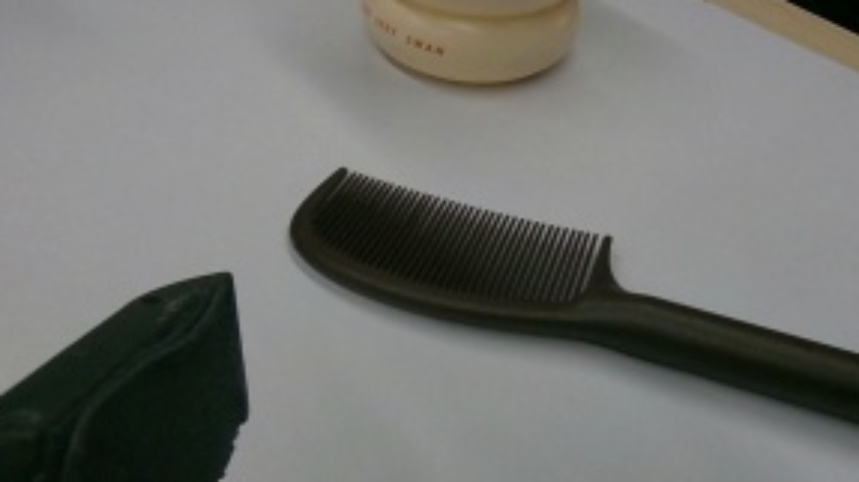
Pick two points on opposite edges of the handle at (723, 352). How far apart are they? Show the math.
Real size ≈ 1.7 cm
Edge pixels: (716, 378), (733, 320)
Apparent size = √((733 - 716)² + (378 - 320)²) = 60 px
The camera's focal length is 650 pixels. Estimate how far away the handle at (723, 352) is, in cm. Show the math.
Distance from the camera = focal length × real size / apparent size = 650 × 1.7 / 60 = 18.4 cm
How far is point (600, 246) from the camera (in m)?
0.222
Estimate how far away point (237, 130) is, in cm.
25.7
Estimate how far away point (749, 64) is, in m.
0.331
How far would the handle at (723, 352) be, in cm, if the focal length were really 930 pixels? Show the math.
Distance from the camera = focal length × real size / apparent size = 930 × 1.7 / 60 = 26.4 cm
